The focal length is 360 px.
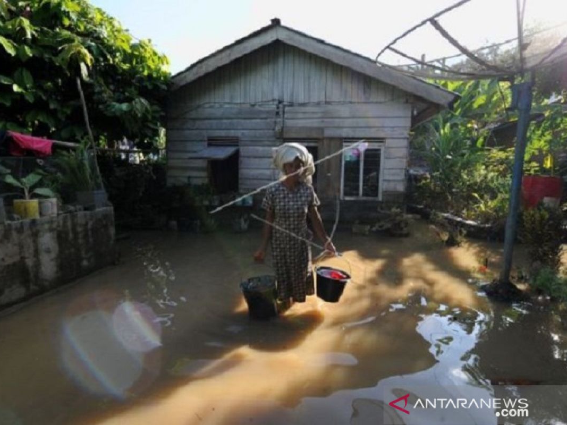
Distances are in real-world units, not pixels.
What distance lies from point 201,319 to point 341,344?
5.41 ft

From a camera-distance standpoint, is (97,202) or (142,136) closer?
(97,202)

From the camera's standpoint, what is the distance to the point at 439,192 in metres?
10.7

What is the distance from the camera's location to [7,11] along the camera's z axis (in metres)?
6.47

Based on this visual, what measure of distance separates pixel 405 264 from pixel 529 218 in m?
1.93

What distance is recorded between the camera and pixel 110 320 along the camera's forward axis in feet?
13.7

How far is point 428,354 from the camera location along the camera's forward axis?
3.33 meters

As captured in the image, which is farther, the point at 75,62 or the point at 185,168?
the point at 185,168

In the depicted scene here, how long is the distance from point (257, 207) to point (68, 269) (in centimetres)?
504

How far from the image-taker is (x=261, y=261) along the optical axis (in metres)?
3.89

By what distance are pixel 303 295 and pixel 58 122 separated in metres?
6.42

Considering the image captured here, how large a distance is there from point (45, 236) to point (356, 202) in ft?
21.8

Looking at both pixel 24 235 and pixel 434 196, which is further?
pixel 434 196

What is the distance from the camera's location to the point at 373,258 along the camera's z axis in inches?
260

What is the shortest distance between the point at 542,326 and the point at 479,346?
93 centimetres

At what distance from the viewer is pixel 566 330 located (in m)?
3.68

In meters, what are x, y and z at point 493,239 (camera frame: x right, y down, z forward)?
(4.57, 0.59, 7.88)

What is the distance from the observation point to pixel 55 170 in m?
5.85

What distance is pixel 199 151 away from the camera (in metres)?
9.87

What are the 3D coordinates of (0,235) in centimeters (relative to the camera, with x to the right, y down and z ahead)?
(-332, 27, 433)

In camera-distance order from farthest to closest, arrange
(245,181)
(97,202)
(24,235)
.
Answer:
1. (245,181)
2. (97,202)
3. (24,235)

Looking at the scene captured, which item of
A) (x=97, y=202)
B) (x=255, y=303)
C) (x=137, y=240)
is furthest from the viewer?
(x=137, y=240)

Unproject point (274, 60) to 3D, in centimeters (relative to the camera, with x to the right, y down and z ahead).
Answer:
(-23, -384, 920)
